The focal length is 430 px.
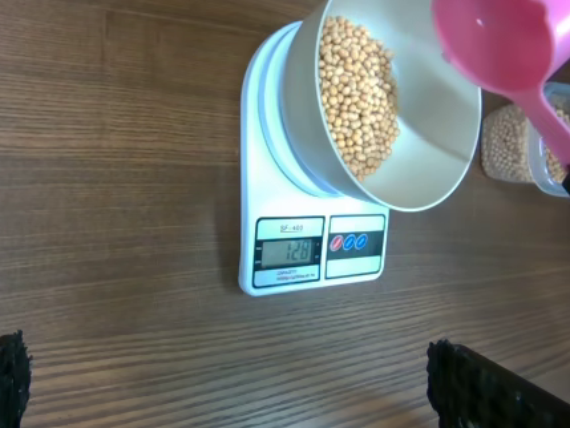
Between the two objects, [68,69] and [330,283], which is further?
[330,283]

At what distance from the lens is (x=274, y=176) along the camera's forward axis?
32.8 cm

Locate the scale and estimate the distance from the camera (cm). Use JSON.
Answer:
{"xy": [318, 249], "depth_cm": 36.2}

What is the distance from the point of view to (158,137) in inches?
11.72

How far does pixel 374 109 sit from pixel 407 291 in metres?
0.200

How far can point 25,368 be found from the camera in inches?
3.56

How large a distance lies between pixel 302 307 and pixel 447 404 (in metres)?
0.280

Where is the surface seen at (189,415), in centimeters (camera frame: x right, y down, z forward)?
(-7.2, 15.0, 31.6)

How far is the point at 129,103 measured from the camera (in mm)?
285

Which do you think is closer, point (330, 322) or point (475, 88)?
point (475, 88)

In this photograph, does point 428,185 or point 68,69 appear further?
point 428,185

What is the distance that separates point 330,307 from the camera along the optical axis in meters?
0.395

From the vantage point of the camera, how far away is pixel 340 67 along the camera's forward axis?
1.060ft

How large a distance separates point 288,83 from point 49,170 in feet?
0.533

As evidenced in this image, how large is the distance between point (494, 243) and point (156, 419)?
43.6cm

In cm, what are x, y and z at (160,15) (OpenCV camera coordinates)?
(-8.9, -14.2, 29.7)

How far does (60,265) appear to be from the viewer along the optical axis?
0.261 m

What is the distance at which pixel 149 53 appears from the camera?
293mm
